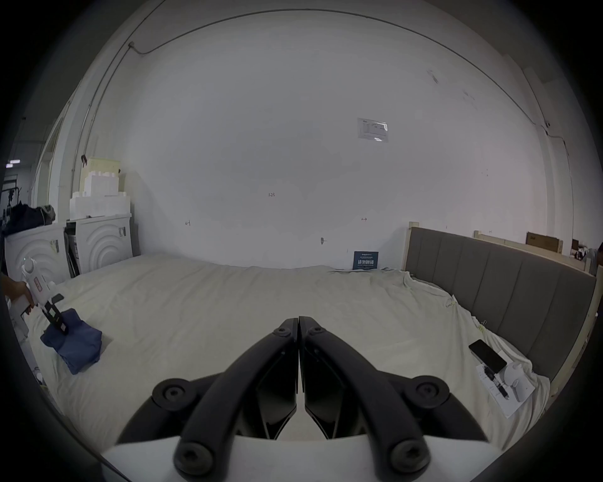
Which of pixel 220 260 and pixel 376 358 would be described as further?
pixel 220 260

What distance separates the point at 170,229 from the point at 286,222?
950mm

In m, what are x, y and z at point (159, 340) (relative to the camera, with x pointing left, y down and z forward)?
(0.409, 0.284, 0.350)

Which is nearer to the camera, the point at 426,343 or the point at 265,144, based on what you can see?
the point at 426,343

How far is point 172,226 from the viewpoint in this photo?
1169 mm

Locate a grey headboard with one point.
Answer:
[490,286]

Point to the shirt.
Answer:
[76,345]

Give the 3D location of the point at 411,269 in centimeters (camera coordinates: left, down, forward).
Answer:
(-68.8, 17.4, 97.6)

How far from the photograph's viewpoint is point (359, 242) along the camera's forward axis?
1.166m

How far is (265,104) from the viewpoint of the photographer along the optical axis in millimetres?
1013

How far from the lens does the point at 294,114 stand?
102.8 cm

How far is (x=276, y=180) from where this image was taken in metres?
1.110

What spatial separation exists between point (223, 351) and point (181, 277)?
0.614 metres

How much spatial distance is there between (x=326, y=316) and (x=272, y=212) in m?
0.766

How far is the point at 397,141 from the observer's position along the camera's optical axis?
104.1cm

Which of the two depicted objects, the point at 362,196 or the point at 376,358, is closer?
the point at 376,358

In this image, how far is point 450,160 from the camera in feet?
3.397

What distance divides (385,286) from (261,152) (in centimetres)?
110.0

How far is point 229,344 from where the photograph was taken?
415 millimetres
